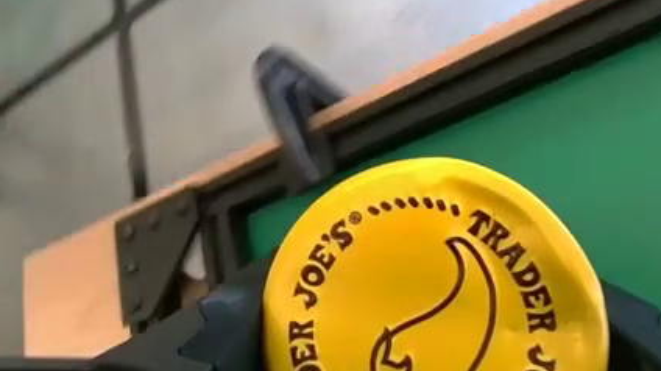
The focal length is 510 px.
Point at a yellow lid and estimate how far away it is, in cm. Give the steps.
Location: (437, 332)
Edges: (265, 308), (604, 308)
Apparent span = 604 - 265 = 339 px
Real span ≈ 4.8 cm
Depth = focal length * real span / apparent span = 510 * 4.8 / 339 = 7.2 cm
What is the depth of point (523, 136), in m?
0.212
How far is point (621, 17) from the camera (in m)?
0.194
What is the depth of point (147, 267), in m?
0.266
